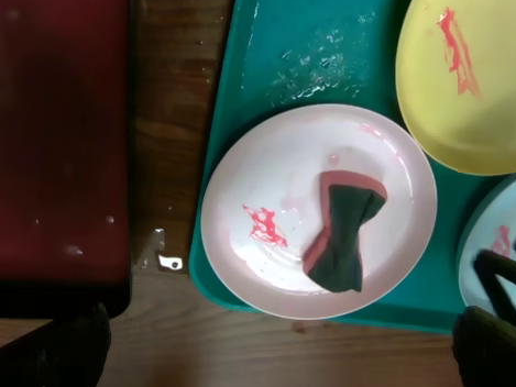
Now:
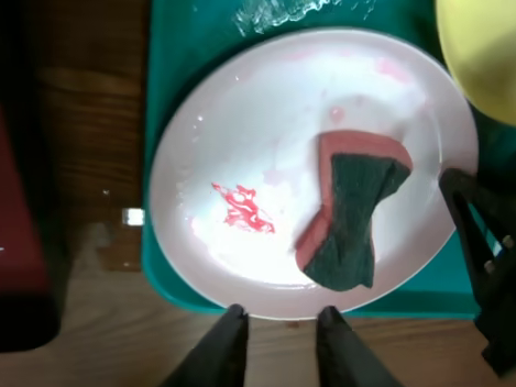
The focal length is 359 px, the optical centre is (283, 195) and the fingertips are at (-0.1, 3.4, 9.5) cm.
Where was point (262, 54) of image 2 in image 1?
[285, 118]
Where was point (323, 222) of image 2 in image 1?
[324, 239]
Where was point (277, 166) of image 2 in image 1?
[291, 195]
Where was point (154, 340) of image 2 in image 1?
[186, 335]
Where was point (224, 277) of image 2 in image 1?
[249, 280]
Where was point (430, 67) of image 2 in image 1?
[398, 130]
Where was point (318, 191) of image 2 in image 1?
[320, 215]
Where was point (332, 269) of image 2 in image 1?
[329, 274]
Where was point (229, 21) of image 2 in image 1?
[264, 96]
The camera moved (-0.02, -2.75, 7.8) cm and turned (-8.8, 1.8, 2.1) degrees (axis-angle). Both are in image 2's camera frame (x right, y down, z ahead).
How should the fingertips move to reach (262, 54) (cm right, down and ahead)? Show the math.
Same point in image 1: (285, 118)
Lens distortion: small
Corrected for the turn = (285, 118) rotated by (8.8, -1.8, -2.1) degrees = (270, 58)
Shift in x = 270 − 262 = 8 px, too small to triangulate
Estimated depth ≈ 16.4 cm
Right of the camera = (x − centre x) × depth / focal length = (262 − 283) × 16.4 / 359 = -1.0 cm
Down from the camera = (y − centre y) × depth / focal length = (54 − 195) × 16.4 / 359 = -6.4 cm
Offset = (right, down, depth) − fingertips = (-1.0, -6.4, 16.4) − (-0.1, 3.4, 9.5) = (-0.9, -9.8, 6.9) cm
Between the fingers? no
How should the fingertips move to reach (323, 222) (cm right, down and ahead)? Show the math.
Same point in image 1: (324, 239)
Lens distortion: small
Corrected for the turn = (324, 239) rotated by (8.8, -1.8, -2.1) degrees = (313, 182)
Shift in y = 182 − 222 = -40 px
Pixels from centre = 182 − 195 = -13 px
Depth = (focal length × move down − pixels from centre × move ahead) / shift = (359 × (-2.75) − (-13) × 7.8) / (-40) = (-987.25 − (-101.4)) / (-40) = -885.85 / (-40) = 22.1 cm
Right of the camera = (x − centre x) × depth / focal length = (323 − 283) × 22.1 / 359 = 2.5 cm
Down from the camera = (y − centre y) × depth / focal length = (222 − 195) × 22.1 / 359 = 1.7 cm
Offset = (right, down, depth) − fingertips = (2.5, 1.7, 22.1) − (-0.1, 3.4, 9.5) = (2.6, -1.7, 12.6) cm
Between the fingers? no
